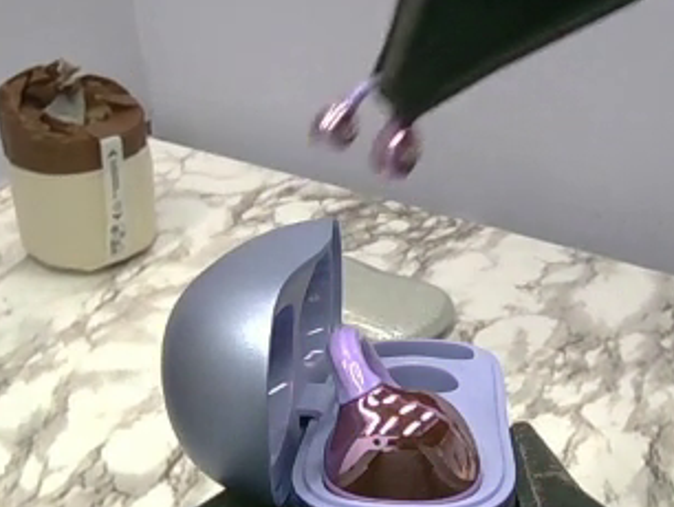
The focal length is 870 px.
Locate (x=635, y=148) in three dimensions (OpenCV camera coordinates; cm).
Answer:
(26.5, -9.4, 75.1)

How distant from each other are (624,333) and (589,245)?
7.20 inches

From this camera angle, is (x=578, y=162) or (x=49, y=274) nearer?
(x=49, y=274)

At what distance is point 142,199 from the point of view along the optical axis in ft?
2.423

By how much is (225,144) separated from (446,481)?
0.929 meters

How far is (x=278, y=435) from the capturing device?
0.099m

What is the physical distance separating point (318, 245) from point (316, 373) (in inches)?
0.67

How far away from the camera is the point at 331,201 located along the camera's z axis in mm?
851

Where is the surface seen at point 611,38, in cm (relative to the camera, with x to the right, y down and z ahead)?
(23.3, -18.2, 72.6)

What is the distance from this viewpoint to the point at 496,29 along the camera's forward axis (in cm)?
24.3

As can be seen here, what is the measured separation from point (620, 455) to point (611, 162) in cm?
32.8

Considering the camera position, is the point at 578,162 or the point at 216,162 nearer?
the point at 578,162

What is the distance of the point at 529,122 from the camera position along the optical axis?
2.613 ft

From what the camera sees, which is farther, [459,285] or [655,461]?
[459,285]

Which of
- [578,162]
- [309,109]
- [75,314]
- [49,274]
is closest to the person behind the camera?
[75,314]

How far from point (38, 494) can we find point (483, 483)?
0.469m

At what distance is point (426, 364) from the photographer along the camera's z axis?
0.434 feet

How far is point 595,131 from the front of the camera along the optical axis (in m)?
0.765

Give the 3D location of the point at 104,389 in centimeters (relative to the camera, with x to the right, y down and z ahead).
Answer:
(-15.4, 9.2, 59.8)

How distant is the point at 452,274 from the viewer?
2.389 ft

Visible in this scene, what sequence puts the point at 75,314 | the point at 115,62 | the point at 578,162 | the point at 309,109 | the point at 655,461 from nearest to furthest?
the point at 655,461 < the point at 75,314 < the point at 578,162 < the point at 309,109 < the point at 115,62

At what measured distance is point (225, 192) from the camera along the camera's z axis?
0.870 m

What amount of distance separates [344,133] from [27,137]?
487mm
